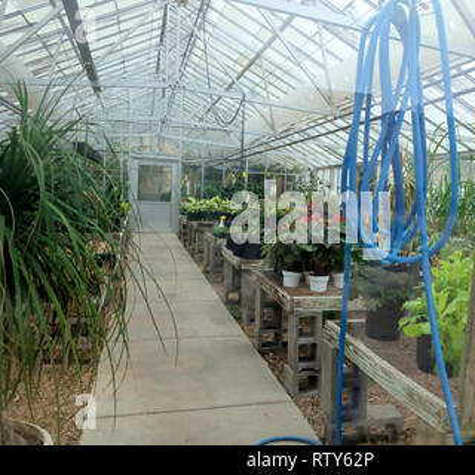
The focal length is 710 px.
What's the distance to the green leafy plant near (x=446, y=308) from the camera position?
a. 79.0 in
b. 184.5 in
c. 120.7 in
c

